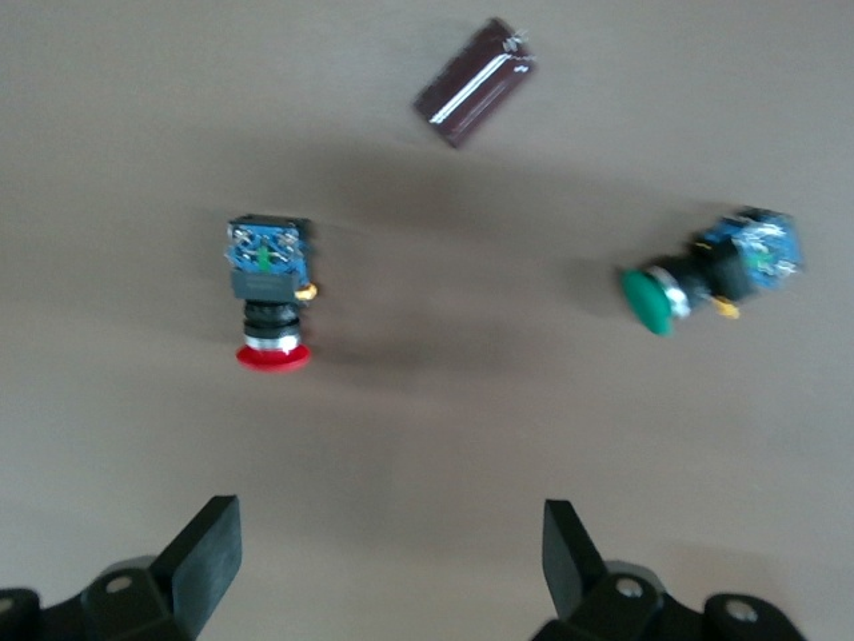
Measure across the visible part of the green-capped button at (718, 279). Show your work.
Physical span ≈ 4.6 cm
Endpoints: (695, 235), (737, 314)
Apparent span = √((737 - 695)² + (314 - 235)²) = 89 px
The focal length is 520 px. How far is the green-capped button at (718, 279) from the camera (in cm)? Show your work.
Distance = focal length · physical span / apparent span = 520 · 4.6 / 89 = 26.9 cm
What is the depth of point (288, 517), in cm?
34.8
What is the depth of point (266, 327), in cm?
26.6
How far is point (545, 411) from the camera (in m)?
0.316
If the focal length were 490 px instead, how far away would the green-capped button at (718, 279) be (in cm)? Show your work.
Distance = focal length · physical span / apparent span = 490 · 4.6 / 89 = 25.3 cm
